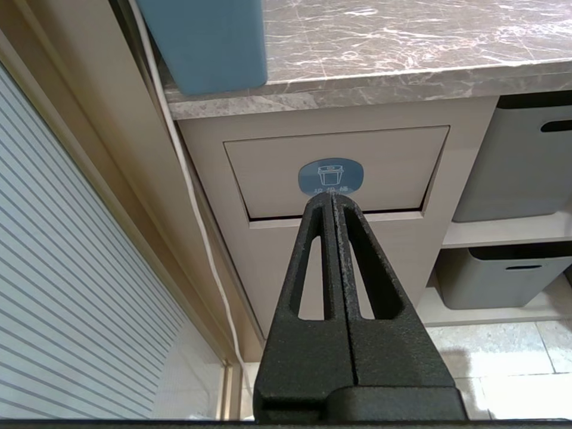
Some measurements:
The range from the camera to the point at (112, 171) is 18.1 inches.
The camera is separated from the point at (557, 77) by 16.2 inches.
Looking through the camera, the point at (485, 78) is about 16.2 inches away.
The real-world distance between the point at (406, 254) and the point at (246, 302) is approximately 14.9 inches.
